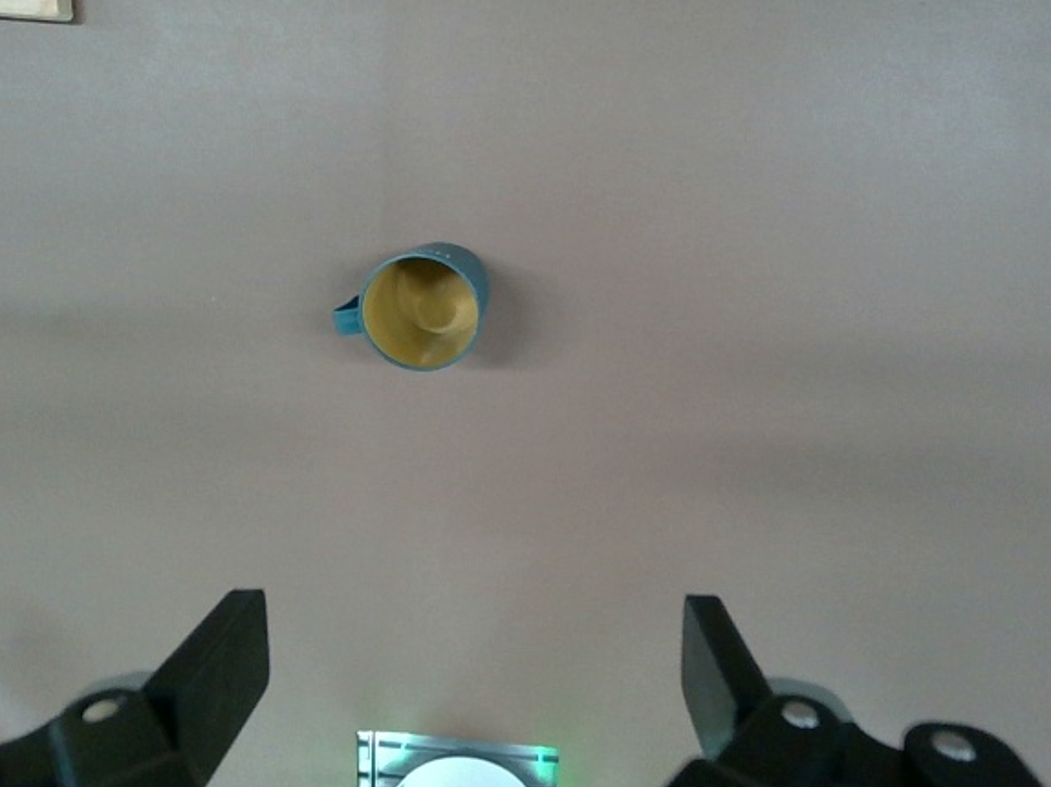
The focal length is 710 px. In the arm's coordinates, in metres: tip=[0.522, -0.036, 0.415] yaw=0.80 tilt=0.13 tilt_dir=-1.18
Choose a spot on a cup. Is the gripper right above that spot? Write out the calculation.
Cup: at (422, 308)
Going straight down, the gripper lands at: (536, 305)
Offset right in the image ~ -0.092 m
Offset up in the image ~ -0.001 m
Image right, in the arm's axes = (cos(yaw), sin(yaw)) = (cos(0.80), sin(0.80)) = (0.697, 0.717)
Image up, in the arm's axes = (-sin(yaw), cos(yaw)) = (-0.717, 0.697)
Move = offset right * image right + offset up * image up = -0.092 * (0.697, 0.717) + (-0.001) * (-0.717, 0.697) = (-0.063, -0.067) m
New position = tip + move = (0.522, -0.036) + (-0.063, -0.067) = (0.459, -0.103) m
Length of the move = sqrt((-0.063)**2 + (-0.067)**2) = 0.092 m
Lined up (within 0.02 m)? 0.092 >= 0.02, so no
